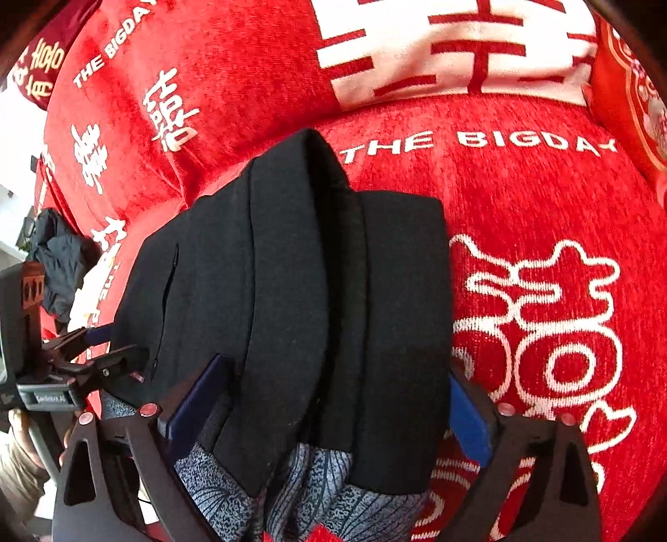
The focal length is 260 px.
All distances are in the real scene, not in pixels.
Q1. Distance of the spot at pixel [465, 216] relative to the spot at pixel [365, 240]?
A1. Close to 8 centimeters.

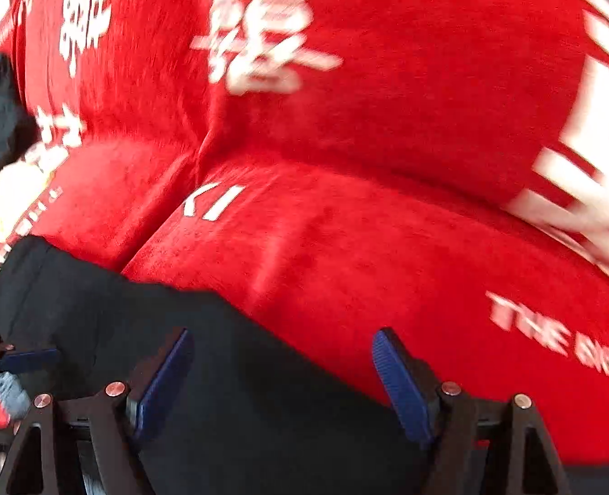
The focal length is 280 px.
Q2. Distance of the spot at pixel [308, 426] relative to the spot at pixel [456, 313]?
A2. Close to 13 centimeters.

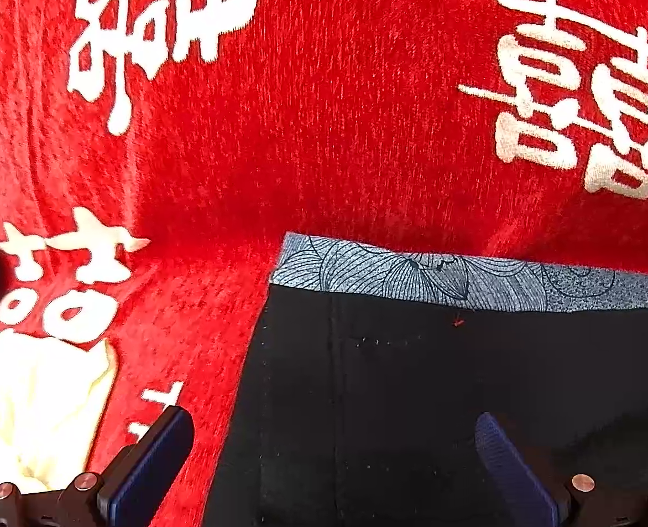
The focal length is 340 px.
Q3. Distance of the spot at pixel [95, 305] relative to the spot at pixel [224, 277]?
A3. Close to 15 centimeters.

